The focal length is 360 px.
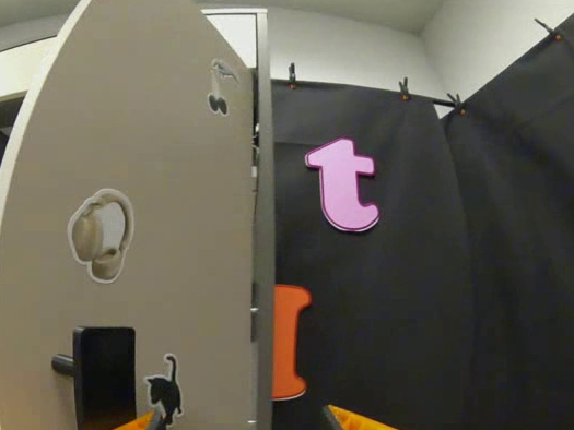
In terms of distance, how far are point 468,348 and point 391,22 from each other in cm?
200.5

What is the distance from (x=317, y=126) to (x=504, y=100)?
1.825 ft

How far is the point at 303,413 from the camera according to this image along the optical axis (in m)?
0.707

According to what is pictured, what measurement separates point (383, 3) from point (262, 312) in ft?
6.869

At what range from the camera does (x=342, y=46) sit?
1653mm

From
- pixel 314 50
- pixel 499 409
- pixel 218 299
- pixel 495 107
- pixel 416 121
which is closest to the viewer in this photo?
pixel 218 299

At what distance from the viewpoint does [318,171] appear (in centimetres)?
91.4

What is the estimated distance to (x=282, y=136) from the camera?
943 mm

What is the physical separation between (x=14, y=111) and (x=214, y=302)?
1.624 ft

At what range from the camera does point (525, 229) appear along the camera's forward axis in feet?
2.280

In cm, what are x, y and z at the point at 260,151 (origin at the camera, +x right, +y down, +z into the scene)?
(-2.6, -7.7, 36.4)

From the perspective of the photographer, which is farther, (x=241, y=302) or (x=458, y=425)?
(x=458, y=425)

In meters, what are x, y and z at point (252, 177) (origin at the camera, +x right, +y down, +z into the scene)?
(-0.036, -0.045, 0.364)

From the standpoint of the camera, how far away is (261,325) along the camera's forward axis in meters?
0.305

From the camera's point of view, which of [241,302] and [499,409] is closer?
[241,302]

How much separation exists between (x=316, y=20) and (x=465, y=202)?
1.506m

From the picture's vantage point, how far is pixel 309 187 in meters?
0.898

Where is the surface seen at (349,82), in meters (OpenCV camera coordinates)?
(0.315, -0.722, 1.552)

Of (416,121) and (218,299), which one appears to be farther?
(416,121)

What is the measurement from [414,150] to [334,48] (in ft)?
3.375

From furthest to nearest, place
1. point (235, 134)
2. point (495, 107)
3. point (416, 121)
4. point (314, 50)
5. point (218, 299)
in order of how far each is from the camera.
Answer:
point (314, 50), point (416, 121), point (495, 107), point (235, 134), point (218, 299)

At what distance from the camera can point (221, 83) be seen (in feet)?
1.071

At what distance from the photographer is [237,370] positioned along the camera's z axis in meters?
0.286
